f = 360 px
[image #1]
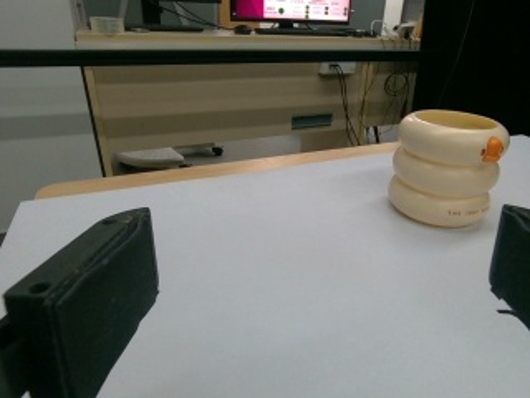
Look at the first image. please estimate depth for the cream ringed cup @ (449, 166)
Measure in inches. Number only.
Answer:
13
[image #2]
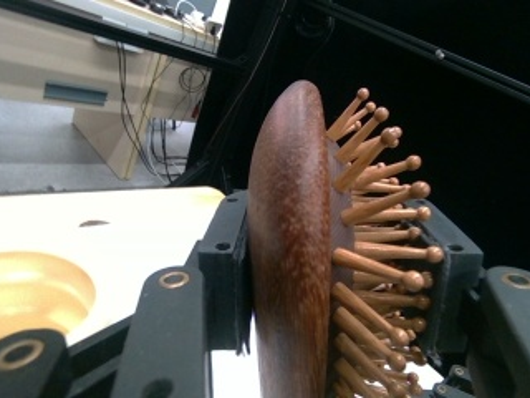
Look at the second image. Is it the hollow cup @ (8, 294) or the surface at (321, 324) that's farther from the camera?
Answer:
hollow cup @ (8, 294)
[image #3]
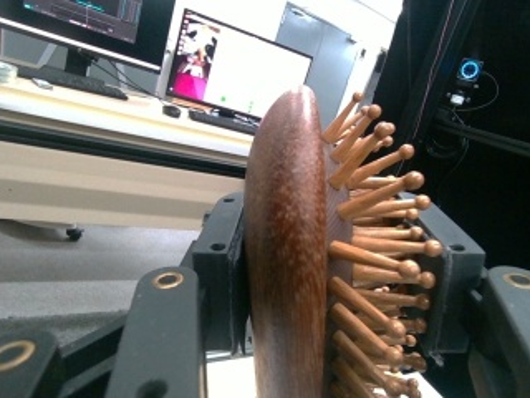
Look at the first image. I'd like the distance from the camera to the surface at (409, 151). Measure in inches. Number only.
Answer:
13
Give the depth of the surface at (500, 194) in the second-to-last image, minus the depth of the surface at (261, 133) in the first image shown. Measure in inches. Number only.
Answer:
-25
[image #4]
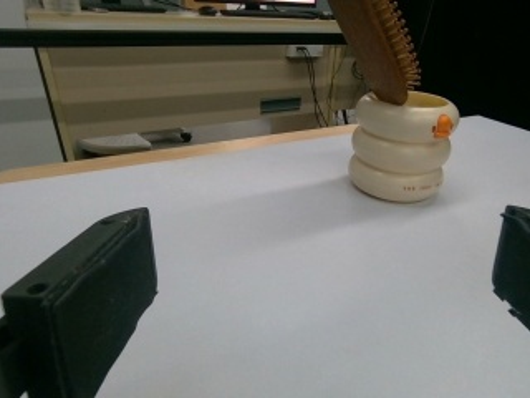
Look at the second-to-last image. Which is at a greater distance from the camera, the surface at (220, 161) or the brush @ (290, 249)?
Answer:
surface at (220, 161)
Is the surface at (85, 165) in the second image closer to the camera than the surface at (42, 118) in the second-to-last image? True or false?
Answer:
False
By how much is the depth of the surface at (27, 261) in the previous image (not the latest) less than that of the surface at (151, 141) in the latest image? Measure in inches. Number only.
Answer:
25
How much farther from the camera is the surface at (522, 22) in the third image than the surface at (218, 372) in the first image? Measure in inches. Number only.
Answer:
35
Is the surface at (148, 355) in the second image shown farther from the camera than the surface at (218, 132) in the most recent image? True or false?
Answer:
False
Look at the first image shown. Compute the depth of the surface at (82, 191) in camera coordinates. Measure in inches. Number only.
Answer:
18
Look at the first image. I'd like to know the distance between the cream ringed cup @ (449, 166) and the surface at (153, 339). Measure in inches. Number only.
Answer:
11
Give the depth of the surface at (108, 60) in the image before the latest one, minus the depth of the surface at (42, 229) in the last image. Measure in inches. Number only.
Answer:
45
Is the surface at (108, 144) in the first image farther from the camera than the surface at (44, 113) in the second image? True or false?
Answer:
False
